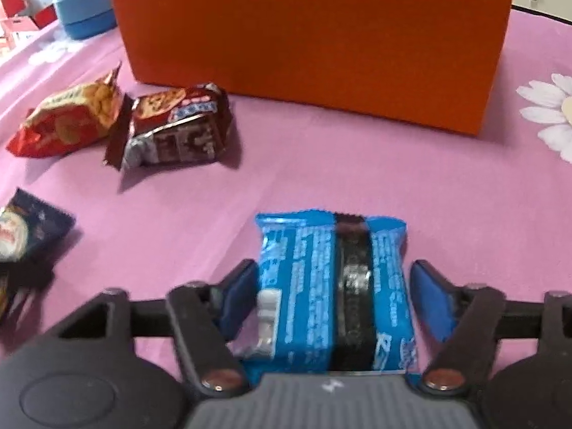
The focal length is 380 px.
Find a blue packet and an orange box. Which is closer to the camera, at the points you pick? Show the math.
Blue packet: pixel (316, 287), depth ≈ 11.9 cm
Orange box: pixel (404, 39), depth ≈ 19.9 cm
Compare the depths: 11.9 < 19.9
Closer: blue packet
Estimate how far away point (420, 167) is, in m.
0.213
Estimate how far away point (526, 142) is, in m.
0.230
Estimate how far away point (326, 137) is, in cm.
23.2
